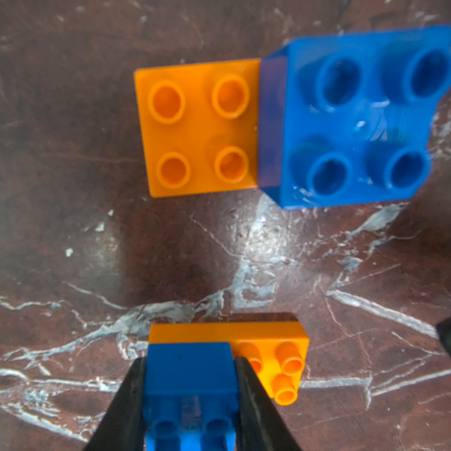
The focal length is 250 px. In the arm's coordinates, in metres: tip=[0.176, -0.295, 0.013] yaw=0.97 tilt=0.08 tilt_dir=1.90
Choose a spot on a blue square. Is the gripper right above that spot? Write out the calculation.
Blue square: at (353, 117)
Where the gripper would land: (188, 367)
Gap right in the image ≈ 0.032 m
Gap up in the image ≈ 0.083 m
Image right, in the arm's axes = (cos(yaw), sin(yaw)) = (cos(0.97), sin(0.97)) = (0.565, 0.825)
Image up, in the arm's axes = (-sin(yaw), cos(yaw)) = (-0.825, 0.565)
Move = gap right · image right + gap up · image up = 0.032 · (0.565, 0.825) + 0.083 · (-0.825, 0.565) = (-0.050, 0.073) m
Goal = tip + move = (0.176, -0.295) + (-0.050, 0.073) = (0.126, -0.222) m
Distance to move = √((-0.050)² + 0.073²) = 0.088 m
Lined up (within 0.02 m)? 0.088 ≥ 0.02, so no
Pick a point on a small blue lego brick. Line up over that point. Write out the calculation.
Small blue lego brick: at (190, 385)
Where the gripper would land: (188, 367)
Gap right in the image ≈ -0.001 m
Gap up in the image ≈ 0.008 m (as if seen from straight overhead; perspective puts the point's pixel below the landing spot)
Image right, in the arm's axes = (cos(yaw), sin(yaw)) = (cos(0.97), sin(0.97)) = (0.565, 0.825)
Image up, in the arm's axes = (-sin(yaw), cos(yaw)) = (-0.825, 0.565)
Move = gap right · image right + gap up · image up = -0.001 · (0.565, 0.825) + 0.008 · (-0.825, 0.565) = (-0.007, 0.004) m
Goal = tip + move = (0.176, -0.295) + (-0.007, 0.004) = (0.169, -0.291) m
Distance to move = √((-0.007)² + 0.004²) = 0.008 m
Already lined up (within 0.02 m)? 0.008 < 0.02, so yes
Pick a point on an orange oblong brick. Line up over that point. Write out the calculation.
Orange oblong brick: at (270, 351)
Where the gripper would land: (188, 367)
Gap right in the image ≈ 0.032 m
Gap up in the image ≈ 0.003 m
Image right, in the arm's axes = (cos(yaw), sin(yaw)) = (cos(0.97), sin(0.97)) = (0.565, 0.825)
Image up, in the arm's axes = (-sin(yaw), cos(yaw)) = (-0.825, 0.565)
Move = gap right · image right + gap up · image up = 0.032 · (0.565, 0.825) + 0.003 · (-0.825, 0.565) = (0.016, 0.028) m
Goal = tip + move = (0.176, -0.295) + (0.016, 0.028) = (0.192, -0.267) m
Distance to move = √(0.016² + 0.028²) = 0.032 m
Already lined up (within 0.02 m)? 0.032 ≥ 0.02, so no
